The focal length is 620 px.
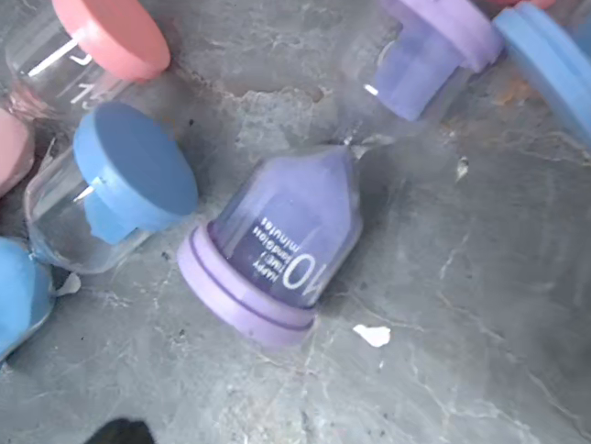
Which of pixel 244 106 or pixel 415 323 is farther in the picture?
pixel 244 106

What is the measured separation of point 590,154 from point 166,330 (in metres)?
0.150

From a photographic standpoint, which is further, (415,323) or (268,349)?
(268,349)

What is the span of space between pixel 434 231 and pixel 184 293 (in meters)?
0.089

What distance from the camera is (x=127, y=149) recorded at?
7.95 inches

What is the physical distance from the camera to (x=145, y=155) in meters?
0.207

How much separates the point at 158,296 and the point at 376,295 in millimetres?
79

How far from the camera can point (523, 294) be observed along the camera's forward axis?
17.6 centimetres

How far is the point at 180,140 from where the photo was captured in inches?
9.18

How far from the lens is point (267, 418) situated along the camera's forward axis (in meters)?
0.210

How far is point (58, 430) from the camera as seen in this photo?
9.66 inches

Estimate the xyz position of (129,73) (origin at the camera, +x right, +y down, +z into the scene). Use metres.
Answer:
(-0.054, -0.048, 0.216)

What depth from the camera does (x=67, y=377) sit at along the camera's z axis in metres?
0.246

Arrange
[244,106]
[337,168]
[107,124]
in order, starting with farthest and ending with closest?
[244,106] → [107,124] → [337,168]

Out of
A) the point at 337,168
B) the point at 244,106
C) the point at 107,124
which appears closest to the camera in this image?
the point at 337,168

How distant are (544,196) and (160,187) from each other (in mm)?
118

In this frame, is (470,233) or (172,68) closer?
(470,233)

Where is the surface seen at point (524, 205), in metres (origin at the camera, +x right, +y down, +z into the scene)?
(0.068, -0.004, 0.177)

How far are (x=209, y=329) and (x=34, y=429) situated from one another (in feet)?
0.243

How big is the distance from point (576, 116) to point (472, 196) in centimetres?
5.2

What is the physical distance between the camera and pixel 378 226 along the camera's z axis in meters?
0.197

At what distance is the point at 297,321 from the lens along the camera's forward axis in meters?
0.179

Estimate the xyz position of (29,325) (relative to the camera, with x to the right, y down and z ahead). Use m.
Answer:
(-0.083, 0.028, 0.229)
